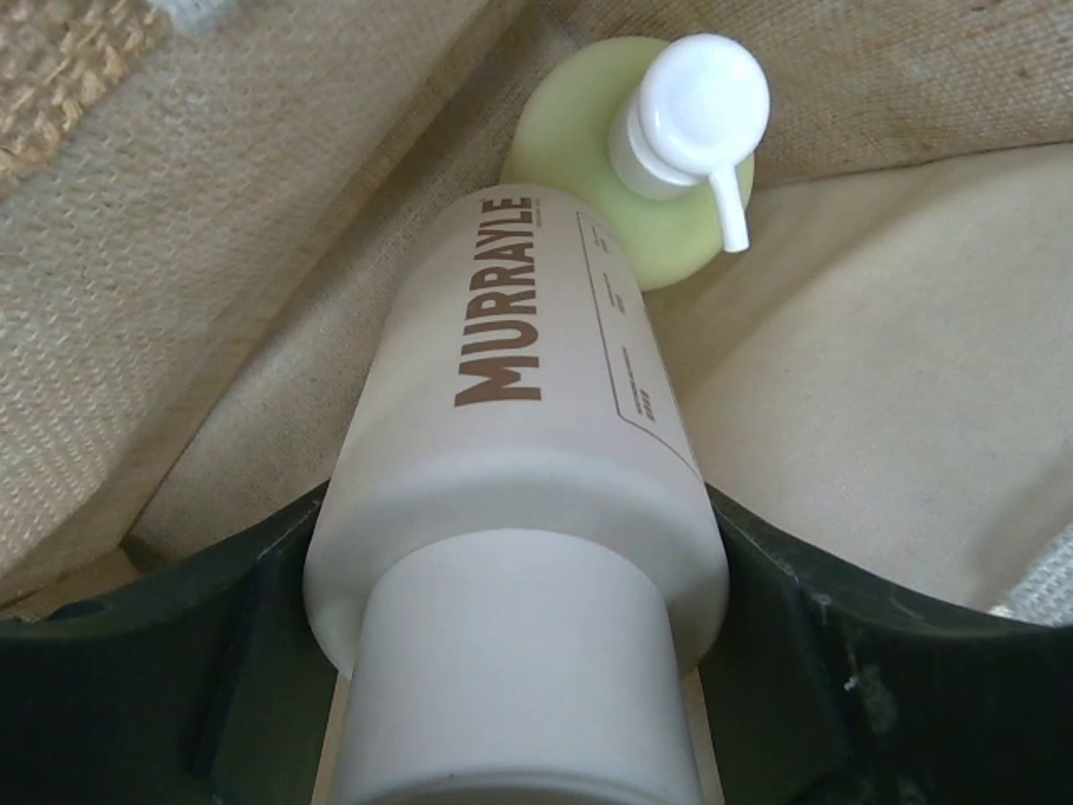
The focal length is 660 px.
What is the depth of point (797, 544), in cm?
10.0
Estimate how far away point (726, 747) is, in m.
0.109
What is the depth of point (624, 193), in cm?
19.3
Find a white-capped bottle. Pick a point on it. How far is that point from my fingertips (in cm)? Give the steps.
Where the fingertips would meet: pixel (517, 489), depth ~ 14.9 cm
White-capped bottle: pixel (515, 566), depth ~ 8.7 cm
Ahead = object depth - fingertip depth = 8.7 - 14.9 = -6.2 cm
Right of the fingertips ~ 0.1 cm
Down from the fingertips ~ 0.3 cm
Total distance = sqrt(ahead**2 + right**2 + down**2) = sqrt((-6.2)**2 + 0.1**2 + 0.3**2) = 6.2 cm
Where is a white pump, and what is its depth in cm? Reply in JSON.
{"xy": [694, 118], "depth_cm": 14.5}
